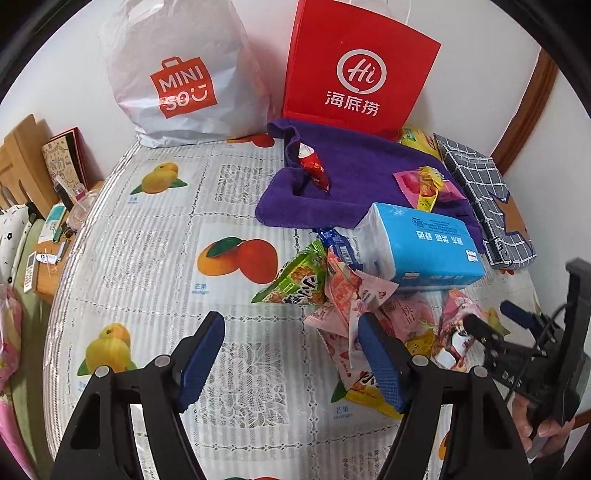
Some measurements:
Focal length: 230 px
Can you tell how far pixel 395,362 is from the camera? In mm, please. About 73mm.
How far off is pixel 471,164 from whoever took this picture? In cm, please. About 40.3cm.
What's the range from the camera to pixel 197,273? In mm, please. About 212mm.
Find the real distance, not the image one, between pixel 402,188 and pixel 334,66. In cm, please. About 22.9cm.
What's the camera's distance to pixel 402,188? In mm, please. About 328mm.
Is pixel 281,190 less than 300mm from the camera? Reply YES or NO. YES.
